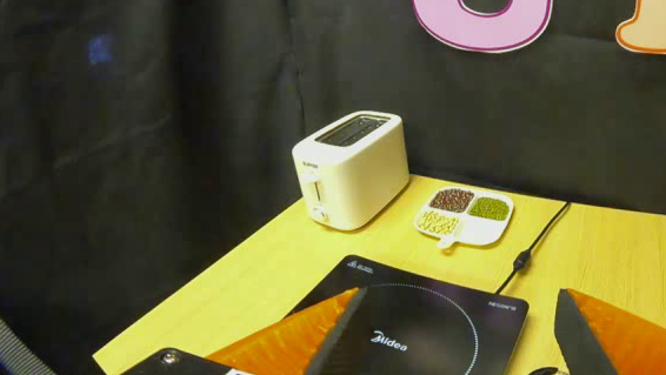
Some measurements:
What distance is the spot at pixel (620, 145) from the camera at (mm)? It's roughly 454 mm from the lens.
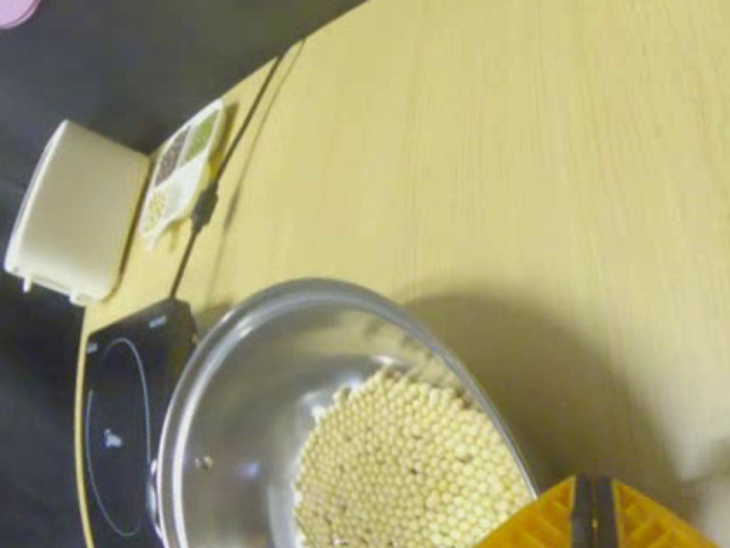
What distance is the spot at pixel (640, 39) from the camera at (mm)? It's roughly 259 mm from the lens.
